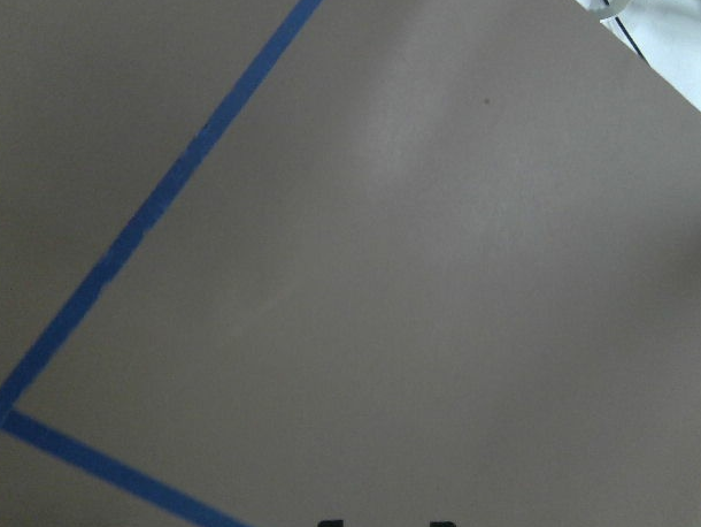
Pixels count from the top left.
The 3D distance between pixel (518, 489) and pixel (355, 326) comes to 13.3 cm.
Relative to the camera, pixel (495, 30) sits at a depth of 34.4 cm.
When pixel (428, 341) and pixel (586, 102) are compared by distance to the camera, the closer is pixel (428, 341).
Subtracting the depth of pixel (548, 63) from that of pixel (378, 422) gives -7.9 cm.
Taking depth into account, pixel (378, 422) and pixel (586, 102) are 25.5 cm apart.
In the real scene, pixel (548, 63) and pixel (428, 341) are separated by 20.7 cm, point to point.
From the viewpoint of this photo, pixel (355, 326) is 28.1 cm away.
